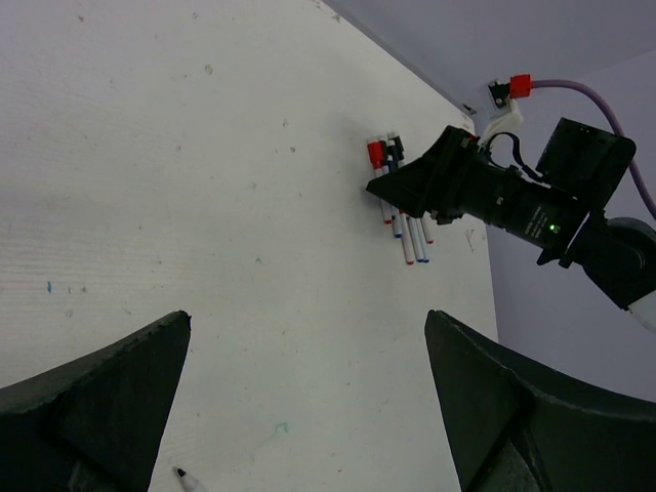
Input: Give me the range from the camera to the point at (271, 199).
Output: 38 cm.
Input: does the point at (410, 224) sit further than 90 cm away from the lens
Return a boolean.
Output: False
Input: Can you see whether the point at (294, 231) or the point at (47, 47) is farther from the camera?
Output: The point at (294, 231).
Input: Checking: how far is the point at (396, 47) from my camera right now?
Output: 62 cm.
Input: Estimate depth: the point at (196, 380).
Output: 29 cm.
Input: depth from camera for the point at (104, 105)
Output: 27 cm.
